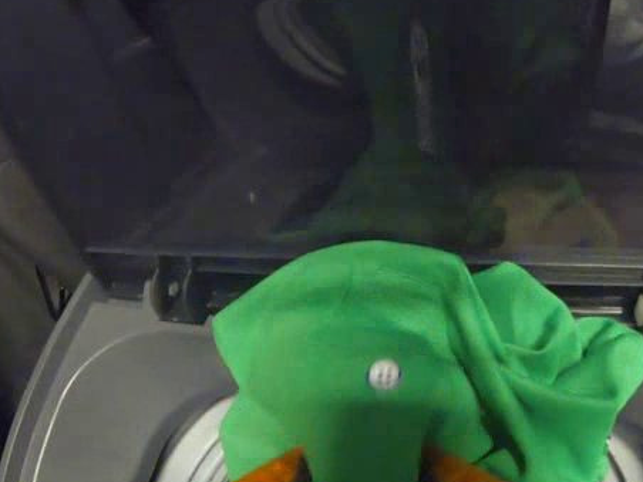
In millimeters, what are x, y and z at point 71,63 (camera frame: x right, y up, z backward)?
(-97, 78, -147)

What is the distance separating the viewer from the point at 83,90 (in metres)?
0.157

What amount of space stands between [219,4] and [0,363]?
40.70 inches

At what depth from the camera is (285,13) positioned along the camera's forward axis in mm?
127

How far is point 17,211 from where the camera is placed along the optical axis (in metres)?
0.727

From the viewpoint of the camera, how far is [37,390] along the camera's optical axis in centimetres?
17.9

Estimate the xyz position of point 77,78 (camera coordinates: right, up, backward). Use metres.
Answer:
(-0.096, 0.072, -0.153)

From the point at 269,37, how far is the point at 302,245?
106 millimetres

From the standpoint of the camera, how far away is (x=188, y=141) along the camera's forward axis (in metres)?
0.171

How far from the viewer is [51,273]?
0.830 metres

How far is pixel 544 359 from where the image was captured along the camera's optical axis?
0.390 feet

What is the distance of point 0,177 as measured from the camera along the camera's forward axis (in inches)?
26.83

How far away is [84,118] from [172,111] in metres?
0.043

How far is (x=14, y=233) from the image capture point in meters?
0.747

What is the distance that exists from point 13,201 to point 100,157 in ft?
2.325

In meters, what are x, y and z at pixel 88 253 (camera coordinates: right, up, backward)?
(-0.127, -0.007, -0.232)

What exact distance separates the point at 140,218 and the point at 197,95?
84 mm
